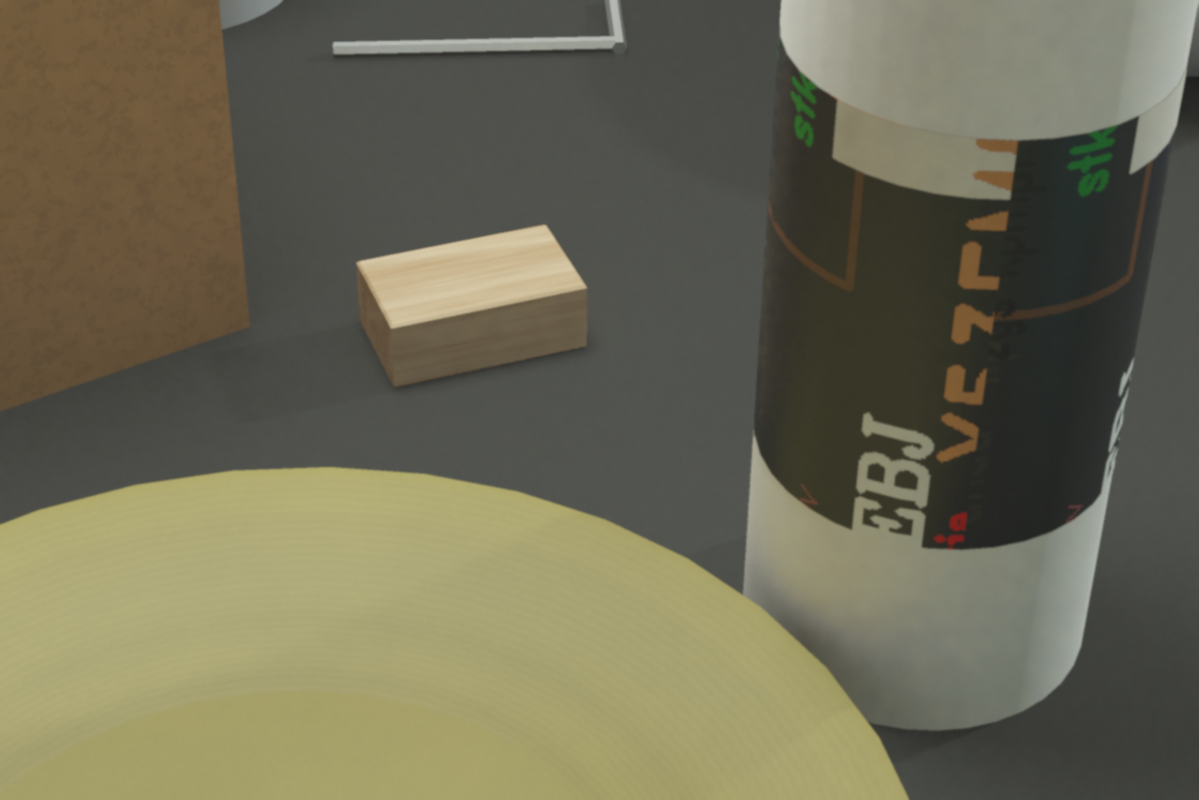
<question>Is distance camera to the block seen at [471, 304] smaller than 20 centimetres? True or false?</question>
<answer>False.</answer>
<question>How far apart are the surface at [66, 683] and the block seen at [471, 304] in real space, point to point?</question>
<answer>11.8 centimetres.</answer>
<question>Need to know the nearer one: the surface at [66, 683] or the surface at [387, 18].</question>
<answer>The surface at [66, 683].</answer>
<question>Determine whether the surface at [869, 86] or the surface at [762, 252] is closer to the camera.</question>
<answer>The surface at [869, 86].</answer>
